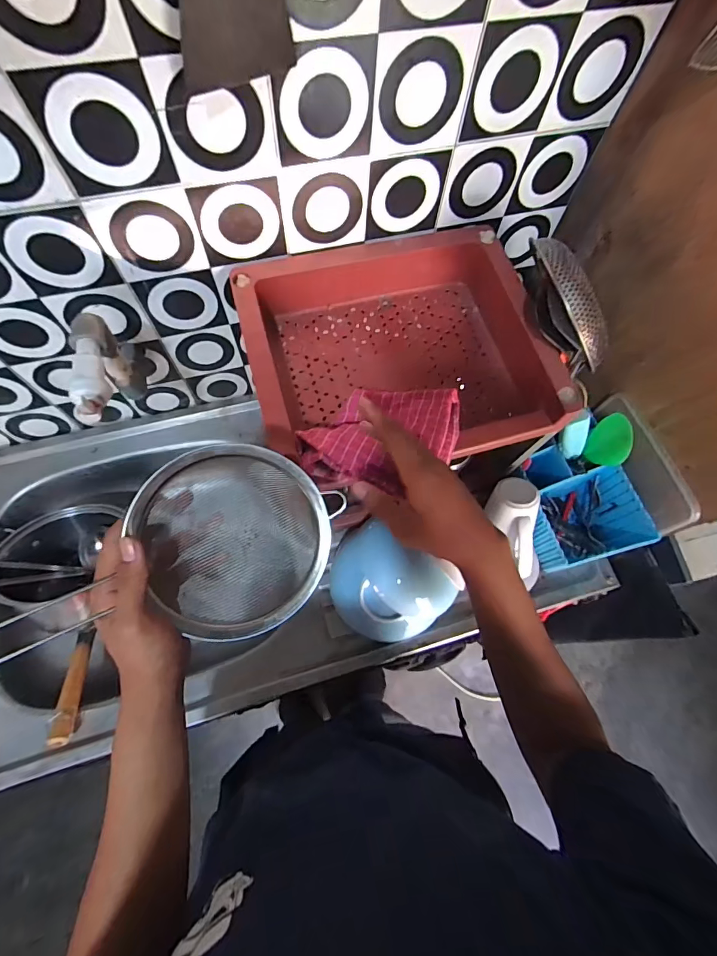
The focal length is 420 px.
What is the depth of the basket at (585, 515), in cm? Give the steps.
Edge pixels: (534, 549), (652, 519)
Actual size ≈ 18.6 cm
Apparent size = √((652 - 534)² + (549 - 519)²) = 122 px
Distance = focal length × actual size / apparent size = 420 × 18.6 / 122 = 64.0 cm
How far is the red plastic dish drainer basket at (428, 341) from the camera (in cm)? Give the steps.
Edge pixels: (245, 352), (557, 354)
Actual size ≈ 39.6 cm
Apparent size = √((557 - 245)² + (354 - 352)²) = 312 px
Distance = focal length × actual size / apparent size = 420 × 39.6 / 312 = 53.3 cm
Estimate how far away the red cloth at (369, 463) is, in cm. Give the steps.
Edge pixels: (296, 436), (459, 434)
Actual size ≈ 18.8 cm
Apparent size = √((459 - 296)² + (436 - 434)²) = 163 px
Distance = focal length × actual size / apparent size = 420 × 18.8 / 163 = 48.4 cm
